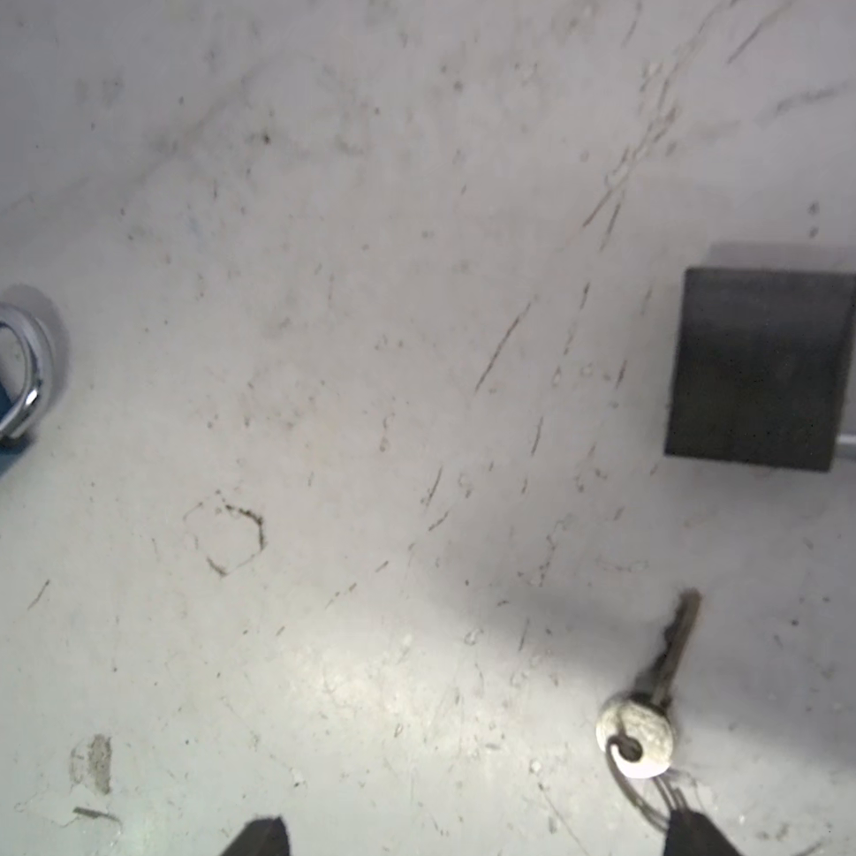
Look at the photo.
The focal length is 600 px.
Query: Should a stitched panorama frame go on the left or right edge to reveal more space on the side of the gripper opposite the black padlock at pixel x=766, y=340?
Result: left
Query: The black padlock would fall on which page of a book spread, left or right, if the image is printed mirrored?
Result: left
